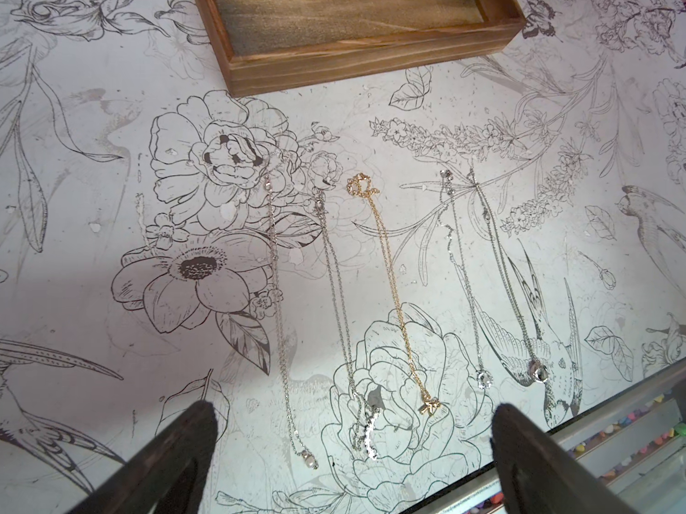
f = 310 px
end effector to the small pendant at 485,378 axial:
12 cm
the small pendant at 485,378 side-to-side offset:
11 cm right
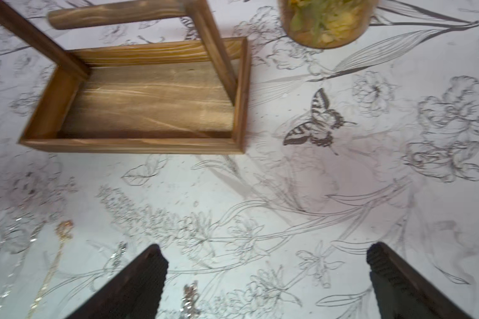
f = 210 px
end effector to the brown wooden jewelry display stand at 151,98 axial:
25 cm
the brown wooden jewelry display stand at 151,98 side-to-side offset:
17 cm left
